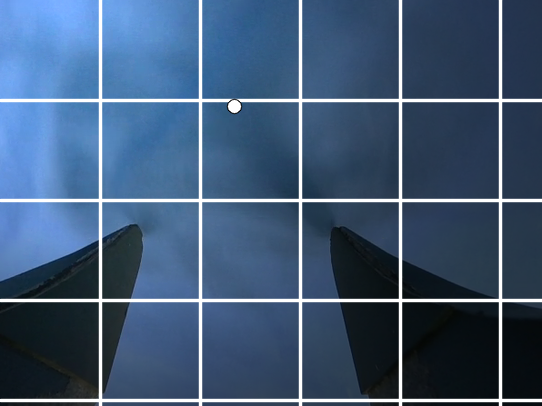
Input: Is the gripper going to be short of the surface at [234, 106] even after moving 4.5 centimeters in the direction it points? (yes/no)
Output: no
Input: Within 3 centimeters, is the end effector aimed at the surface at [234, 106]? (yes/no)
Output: no
